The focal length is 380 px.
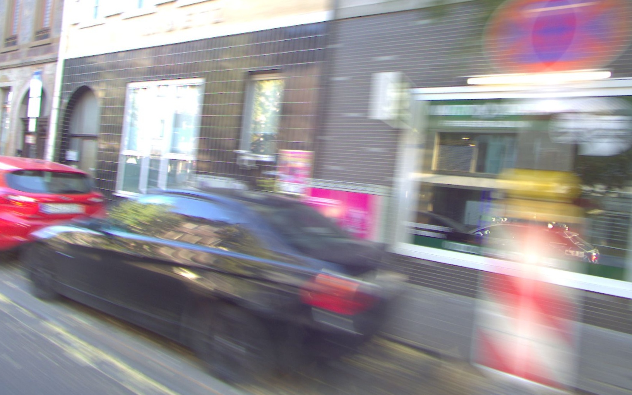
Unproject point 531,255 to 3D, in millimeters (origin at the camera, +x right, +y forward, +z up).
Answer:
(1327, 2325, -341)

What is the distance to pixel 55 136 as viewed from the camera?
12.5 meters

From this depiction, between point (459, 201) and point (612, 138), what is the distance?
41.5ft

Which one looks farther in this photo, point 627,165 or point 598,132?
point 627,165

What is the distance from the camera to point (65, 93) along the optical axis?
40.7 feet

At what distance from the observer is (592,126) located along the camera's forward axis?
5.10 m

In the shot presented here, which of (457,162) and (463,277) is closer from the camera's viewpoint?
(463,277)

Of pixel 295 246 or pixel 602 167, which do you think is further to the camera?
pixel 602 167

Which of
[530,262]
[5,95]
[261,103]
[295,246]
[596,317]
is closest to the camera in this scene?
[530,262]

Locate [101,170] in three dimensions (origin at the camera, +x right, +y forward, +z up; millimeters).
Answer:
(-6139, 11048, 729)

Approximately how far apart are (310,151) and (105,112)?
23.6ft

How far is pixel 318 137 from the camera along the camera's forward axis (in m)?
7.29

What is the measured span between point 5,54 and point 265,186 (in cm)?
1387

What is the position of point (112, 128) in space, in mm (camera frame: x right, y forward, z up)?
(-5720, 10892, 1873)

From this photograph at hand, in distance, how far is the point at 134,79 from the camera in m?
10.5

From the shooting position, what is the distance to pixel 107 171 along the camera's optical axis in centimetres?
1095

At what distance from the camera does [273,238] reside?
113 inches

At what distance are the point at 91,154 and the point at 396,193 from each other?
400 inches

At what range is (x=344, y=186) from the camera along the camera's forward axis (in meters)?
6.28

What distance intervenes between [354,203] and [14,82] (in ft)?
49.3

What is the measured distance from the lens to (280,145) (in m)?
7.83

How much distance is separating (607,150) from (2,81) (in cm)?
1914

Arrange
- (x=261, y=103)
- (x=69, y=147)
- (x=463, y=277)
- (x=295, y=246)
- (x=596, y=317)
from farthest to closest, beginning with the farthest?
(x=69, y=147) → (x=261, y=103) → (x=463, y=277) → (x=596, y=317) → (x=295, y=246)
